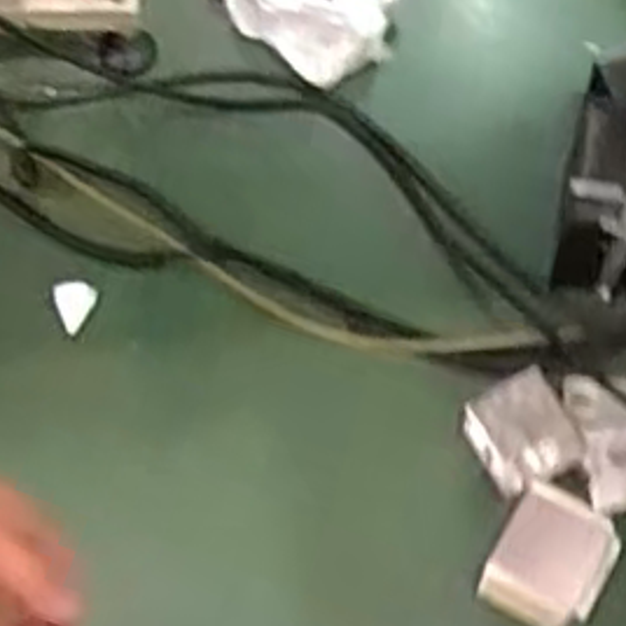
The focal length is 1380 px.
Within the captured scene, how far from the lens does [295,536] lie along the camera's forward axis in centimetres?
162.1

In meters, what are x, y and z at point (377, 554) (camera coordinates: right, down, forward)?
(0.075, 0.280, 1.605)

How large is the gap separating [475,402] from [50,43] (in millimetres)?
709

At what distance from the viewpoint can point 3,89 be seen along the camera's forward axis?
1.811 metres

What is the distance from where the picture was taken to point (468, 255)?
1.850 m

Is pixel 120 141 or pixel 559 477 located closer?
pixel 559 477

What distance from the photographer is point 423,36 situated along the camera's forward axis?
6.172 feet

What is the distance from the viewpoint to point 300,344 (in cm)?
173.4

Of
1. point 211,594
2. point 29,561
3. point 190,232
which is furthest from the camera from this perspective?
point 190,232

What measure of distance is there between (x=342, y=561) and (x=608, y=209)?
1.695 ft

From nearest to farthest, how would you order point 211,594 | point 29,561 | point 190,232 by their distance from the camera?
point 29,561 → point 211,594 → point 190,232

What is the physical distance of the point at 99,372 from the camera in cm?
170.3

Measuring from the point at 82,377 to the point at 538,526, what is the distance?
0.570 m

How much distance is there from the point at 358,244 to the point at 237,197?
0.565 feet

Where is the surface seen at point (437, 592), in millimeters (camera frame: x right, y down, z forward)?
(144, 321, 1586)

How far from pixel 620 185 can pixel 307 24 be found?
50.1 centimetres

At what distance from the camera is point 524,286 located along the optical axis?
5.943 ft

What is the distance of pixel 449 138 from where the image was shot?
188.5 centimetres

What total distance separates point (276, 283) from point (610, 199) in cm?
44.0

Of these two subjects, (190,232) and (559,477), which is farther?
(190,232)

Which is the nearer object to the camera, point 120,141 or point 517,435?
point 517,435

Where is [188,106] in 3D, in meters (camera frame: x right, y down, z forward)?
(-0.161, -0.270, 1.829)

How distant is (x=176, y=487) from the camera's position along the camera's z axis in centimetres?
163.9
